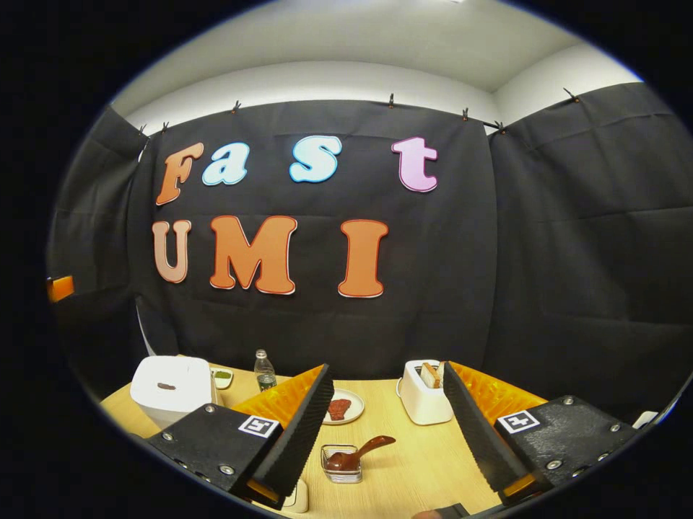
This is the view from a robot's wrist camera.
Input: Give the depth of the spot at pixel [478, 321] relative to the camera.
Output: 79.3 centimeters
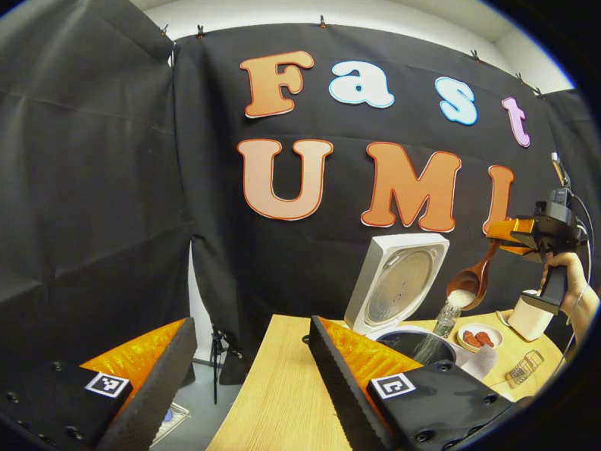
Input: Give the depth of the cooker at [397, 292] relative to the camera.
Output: 47.5 centimeters
